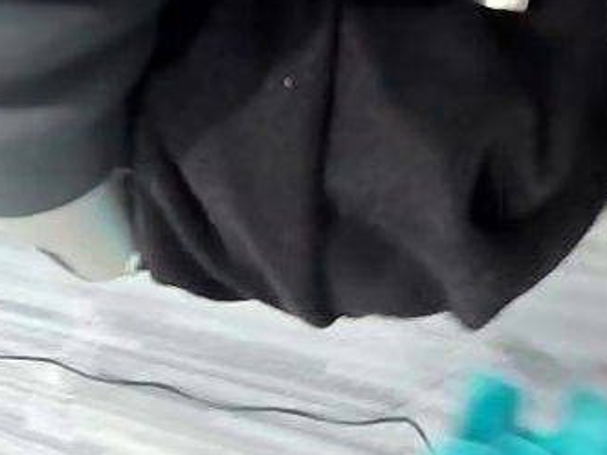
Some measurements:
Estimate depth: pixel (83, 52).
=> 7.2 cm
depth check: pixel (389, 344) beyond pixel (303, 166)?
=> yes
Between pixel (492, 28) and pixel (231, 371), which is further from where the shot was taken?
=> pixel (231, 371)
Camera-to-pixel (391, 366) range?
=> 75.2 cm
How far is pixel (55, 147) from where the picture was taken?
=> 8.9 cm
